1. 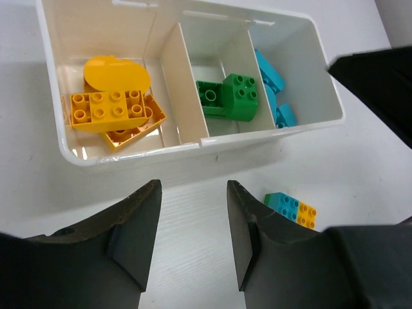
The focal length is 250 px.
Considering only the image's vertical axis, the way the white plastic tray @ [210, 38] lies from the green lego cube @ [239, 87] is up.
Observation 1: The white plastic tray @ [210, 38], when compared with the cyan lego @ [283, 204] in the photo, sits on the left.
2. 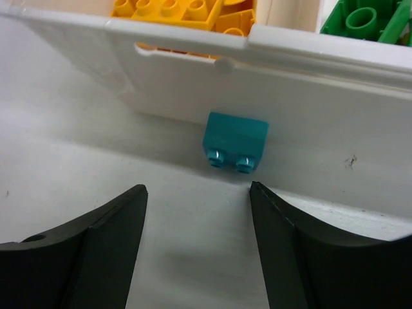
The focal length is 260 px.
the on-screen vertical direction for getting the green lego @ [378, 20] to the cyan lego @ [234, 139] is down
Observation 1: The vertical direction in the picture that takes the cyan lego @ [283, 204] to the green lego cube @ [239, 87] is up.
